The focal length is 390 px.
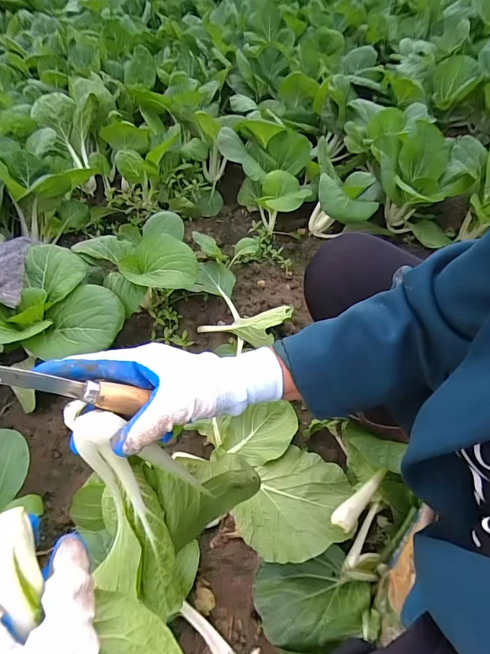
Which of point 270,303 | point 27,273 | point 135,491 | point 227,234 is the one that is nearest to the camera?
point 135,491

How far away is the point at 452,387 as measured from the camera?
0.273 metres

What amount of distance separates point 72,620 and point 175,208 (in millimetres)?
1121

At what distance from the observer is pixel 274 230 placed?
1.178m

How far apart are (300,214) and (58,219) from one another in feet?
2.332

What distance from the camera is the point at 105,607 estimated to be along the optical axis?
0.792 ft

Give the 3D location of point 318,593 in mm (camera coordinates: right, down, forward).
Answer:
(107, 390, 565)

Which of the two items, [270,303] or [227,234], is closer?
[270,303]

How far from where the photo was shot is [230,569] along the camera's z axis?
607 millimetres

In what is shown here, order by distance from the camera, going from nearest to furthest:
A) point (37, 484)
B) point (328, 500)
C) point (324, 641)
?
point (324, 641)
point (328, 500)
point (37, 484)

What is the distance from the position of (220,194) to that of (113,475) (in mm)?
1109

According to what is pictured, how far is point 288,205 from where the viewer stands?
1.023 metres

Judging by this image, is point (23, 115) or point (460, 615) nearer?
point (460, 615)

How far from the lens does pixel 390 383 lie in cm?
34.1

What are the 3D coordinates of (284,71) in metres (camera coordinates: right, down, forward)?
(0.144, -0.928, 1.401)

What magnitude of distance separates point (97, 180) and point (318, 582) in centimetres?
126.0

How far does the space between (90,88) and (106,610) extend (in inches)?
56.43

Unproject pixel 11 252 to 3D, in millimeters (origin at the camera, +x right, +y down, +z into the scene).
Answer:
(-505, -161, 840)

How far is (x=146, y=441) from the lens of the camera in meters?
0.297

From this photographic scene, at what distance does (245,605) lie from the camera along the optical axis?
0.577 metres

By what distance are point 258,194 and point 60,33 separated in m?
1.209

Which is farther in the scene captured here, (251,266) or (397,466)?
(251,266)

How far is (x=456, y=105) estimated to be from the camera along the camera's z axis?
50.11 inches
